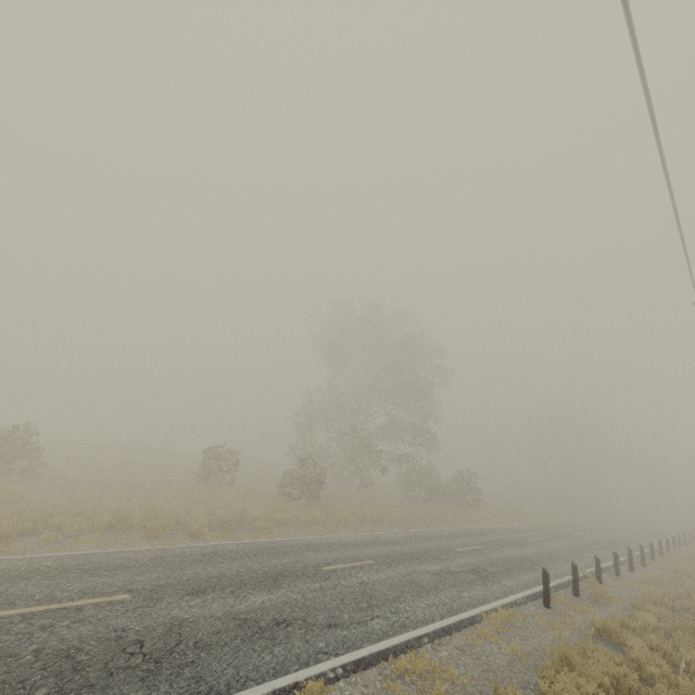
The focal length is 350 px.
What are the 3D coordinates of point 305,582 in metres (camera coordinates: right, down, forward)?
(-1.11, 6.22, 9.20)

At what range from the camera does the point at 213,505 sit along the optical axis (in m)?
17.6

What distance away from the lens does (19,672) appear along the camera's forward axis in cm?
477

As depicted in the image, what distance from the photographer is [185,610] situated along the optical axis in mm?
6945

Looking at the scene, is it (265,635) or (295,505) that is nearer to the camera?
(265,635)

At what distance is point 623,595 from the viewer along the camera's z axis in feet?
41.8

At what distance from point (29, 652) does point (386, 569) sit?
8831mm

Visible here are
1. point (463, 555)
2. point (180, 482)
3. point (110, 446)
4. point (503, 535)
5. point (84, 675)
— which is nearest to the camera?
point (84, 675)

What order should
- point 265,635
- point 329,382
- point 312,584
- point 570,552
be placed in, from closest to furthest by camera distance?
point 265,635, point 312,584, point 570,552, point 329,382

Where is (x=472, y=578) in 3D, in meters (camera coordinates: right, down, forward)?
(4.19, 7.71, 11.61)

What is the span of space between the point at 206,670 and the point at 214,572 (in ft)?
12.9

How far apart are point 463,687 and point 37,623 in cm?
737

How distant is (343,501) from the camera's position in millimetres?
25453

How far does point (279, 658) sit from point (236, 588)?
279cm

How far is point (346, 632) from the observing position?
7105 millimetres

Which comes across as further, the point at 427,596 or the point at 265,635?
the point at 427,596

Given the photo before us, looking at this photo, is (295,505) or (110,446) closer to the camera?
(295,505)

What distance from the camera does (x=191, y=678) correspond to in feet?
17.0

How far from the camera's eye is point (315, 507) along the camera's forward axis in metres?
21.9

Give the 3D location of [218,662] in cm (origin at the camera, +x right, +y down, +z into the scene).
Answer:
(-208, 509, 561)

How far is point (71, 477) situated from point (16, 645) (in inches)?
768

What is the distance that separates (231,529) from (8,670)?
9.32 m
